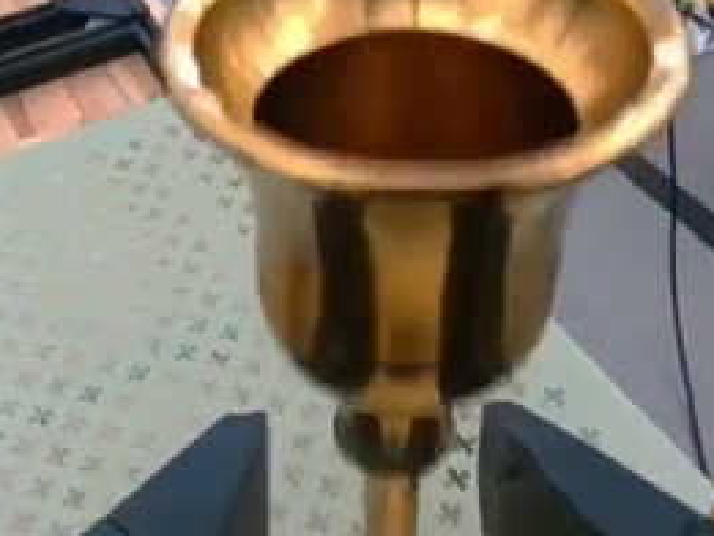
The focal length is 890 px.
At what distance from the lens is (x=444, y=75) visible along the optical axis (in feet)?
0.282

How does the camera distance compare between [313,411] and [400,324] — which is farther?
[313,411]

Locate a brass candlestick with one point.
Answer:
(411, 233)

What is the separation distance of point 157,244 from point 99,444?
8.2 centimetres

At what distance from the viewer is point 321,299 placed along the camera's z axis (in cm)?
7.2

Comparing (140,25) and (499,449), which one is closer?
(499,449)

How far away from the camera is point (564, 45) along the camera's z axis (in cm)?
7.9

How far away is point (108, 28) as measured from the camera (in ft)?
2.147

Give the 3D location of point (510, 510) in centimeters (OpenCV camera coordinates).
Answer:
(1.6, 2.5, 9.4)

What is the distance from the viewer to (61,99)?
62.6 cm

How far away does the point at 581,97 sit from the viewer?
78mm

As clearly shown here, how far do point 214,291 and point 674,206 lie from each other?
1.579 meters

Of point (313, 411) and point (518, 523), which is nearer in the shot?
point (518, 523)

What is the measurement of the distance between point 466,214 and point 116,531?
0.037 metres

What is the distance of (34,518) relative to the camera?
242mm

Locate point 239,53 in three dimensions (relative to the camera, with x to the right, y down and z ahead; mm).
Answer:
(-10, -18, 76)

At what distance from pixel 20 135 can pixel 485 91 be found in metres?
0.572

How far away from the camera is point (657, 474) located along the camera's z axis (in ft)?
0.827
